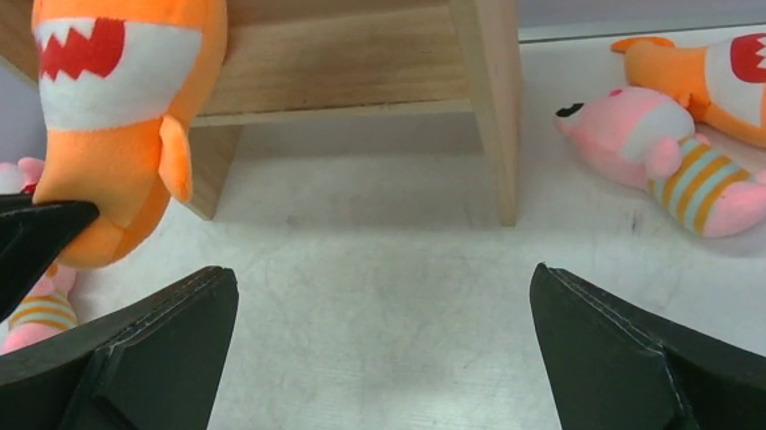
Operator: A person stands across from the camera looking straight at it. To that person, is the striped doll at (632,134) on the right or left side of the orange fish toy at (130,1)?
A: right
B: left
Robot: B
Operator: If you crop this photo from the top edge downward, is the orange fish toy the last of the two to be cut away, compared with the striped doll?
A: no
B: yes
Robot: A
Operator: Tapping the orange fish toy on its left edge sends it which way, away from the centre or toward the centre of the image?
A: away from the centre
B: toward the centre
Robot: B
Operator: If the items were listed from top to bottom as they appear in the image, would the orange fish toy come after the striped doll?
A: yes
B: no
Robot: B
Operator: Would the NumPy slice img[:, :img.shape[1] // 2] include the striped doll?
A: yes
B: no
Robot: B
